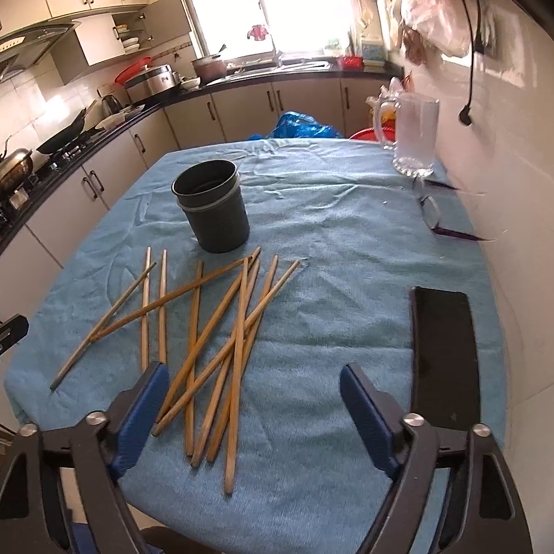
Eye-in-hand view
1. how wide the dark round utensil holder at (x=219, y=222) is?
2.8 inches
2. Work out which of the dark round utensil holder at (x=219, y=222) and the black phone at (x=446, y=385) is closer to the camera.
the black phone
